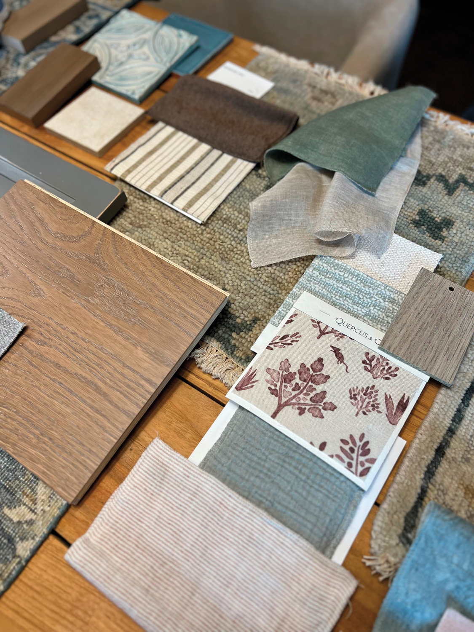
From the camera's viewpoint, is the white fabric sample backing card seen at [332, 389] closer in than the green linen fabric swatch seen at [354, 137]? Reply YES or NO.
YES
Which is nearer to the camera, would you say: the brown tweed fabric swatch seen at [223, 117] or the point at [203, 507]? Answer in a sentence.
For the brown tweed fabric swatch seen at [223, 117] versus the point at [203, 507], closer to the camera is the point at [203, 507].
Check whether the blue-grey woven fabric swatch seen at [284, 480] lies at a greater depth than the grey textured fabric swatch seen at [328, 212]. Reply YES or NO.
NO
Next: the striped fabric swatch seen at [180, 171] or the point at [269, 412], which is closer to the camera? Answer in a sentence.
Between the striped fabric swatch seen at [180, 171] and the point at [269, 412], the one that comes first in depth is the point at [269, 412].
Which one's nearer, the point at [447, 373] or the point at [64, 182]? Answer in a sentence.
Of the point at [447, 373] and the point at [64, 182], nearest the camera position is the point at [447, 373].
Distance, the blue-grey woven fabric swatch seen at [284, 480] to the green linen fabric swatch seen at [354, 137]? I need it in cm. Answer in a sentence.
Taking depth into account, the blue-grey woven fabric swatch seen at [284, 480] and the green linen fabric swatch seen at [354, 137] are 36.2cm apart.
